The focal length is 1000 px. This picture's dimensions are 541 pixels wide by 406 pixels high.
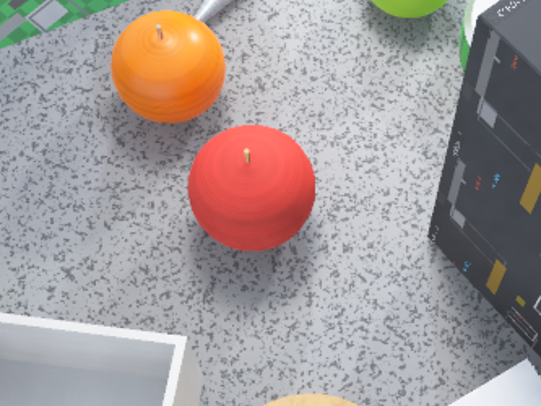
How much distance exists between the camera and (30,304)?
1.743 feet

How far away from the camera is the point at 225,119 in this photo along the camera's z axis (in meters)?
0.572

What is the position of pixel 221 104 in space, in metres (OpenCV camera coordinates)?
(-0.027, -0.056, 0.577)

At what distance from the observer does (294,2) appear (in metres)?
0.605

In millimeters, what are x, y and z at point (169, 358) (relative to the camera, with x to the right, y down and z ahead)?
(-46, 72, 469)

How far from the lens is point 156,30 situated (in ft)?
1.714

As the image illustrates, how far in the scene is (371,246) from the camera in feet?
1.754

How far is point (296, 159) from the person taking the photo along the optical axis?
19.71 inches

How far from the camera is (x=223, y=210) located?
492 mm

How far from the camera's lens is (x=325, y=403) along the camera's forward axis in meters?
0.496

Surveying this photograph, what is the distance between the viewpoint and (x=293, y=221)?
0.501 m

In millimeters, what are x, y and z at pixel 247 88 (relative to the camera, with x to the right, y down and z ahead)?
(-13, -66, 580)
